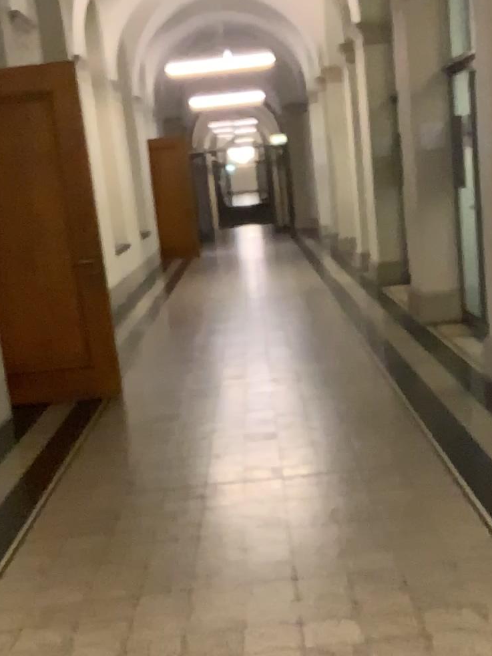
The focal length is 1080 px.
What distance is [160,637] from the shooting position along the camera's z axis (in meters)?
3.57

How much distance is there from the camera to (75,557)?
14.5ft

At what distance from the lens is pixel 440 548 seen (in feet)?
13.6

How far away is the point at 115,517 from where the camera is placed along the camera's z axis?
4.89 metres

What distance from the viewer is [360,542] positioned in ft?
14.1
